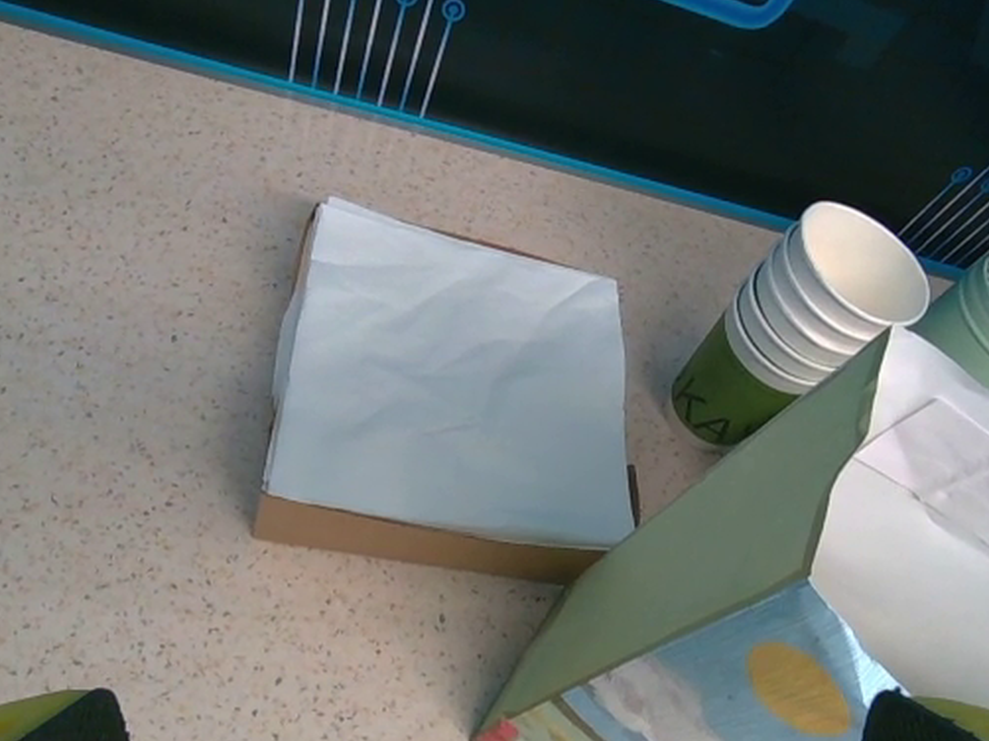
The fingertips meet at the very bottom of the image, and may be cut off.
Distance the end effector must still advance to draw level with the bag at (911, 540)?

Around 19.2cm.

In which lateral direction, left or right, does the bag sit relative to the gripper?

Right.

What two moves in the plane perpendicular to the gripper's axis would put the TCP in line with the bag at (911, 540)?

Right 16.6cm and down 9.8cm.

